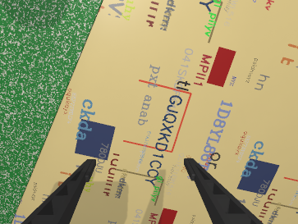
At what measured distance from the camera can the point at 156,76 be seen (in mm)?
165

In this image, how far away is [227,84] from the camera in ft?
0.567

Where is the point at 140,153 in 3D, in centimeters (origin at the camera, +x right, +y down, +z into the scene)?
(-1.0, 4.2, 18.7)

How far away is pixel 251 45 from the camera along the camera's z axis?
16.4cm

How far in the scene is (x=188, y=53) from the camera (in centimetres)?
16.2

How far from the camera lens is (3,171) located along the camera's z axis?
0.177 meters

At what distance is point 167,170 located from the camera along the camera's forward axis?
194mm

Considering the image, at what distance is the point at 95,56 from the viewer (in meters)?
0.156

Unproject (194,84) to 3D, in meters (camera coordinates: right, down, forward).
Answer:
(0.042, -0.027, 0.170)

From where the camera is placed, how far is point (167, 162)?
0.629 ft

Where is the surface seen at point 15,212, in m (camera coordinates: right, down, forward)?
(-0.144, 0.107, 0.192)

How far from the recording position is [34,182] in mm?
187
